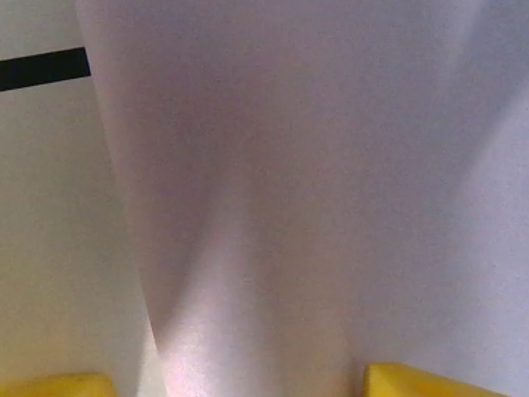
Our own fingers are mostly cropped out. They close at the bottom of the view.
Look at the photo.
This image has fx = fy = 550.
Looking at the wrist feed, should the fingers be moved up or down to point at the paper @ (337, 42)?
up
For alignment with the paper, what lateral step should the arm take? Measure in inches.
right: 0.6
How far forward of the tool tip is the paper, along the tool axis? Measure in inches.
0.6
